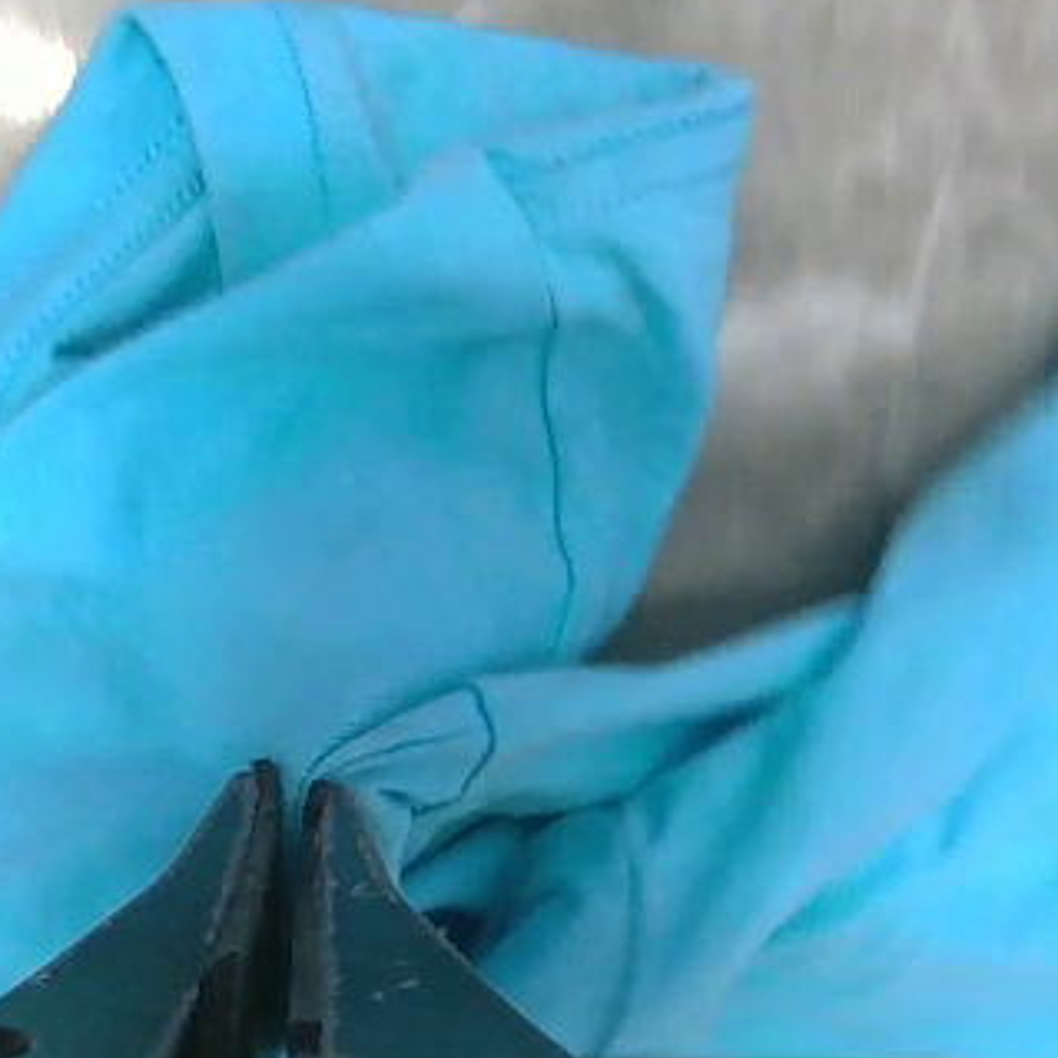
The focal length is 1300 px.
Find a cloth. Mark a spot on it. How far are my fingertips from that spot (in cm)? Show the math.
Where the fingertips would meet: pixel (298, 810), depth ≈ 14.9 cm
Cloth: pixel (283, 432), depth ≈ 19.0 cm
Forward = object depth − fingertip depth = 19.0 − 14.9 = 4.1 cm
Right of the fingertips ≈ -0.4 cm
Down from the fingertips ≈ -5.0 cm
Straight-line distance = √(forward² + right² + down²) = √(4.1² + (-0.4)² + (-5.0)²) = 6.5 cm
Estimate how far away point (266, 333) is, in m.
0.183
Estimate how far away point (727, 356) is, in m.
0.215
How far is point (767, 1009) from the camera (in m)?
0.236
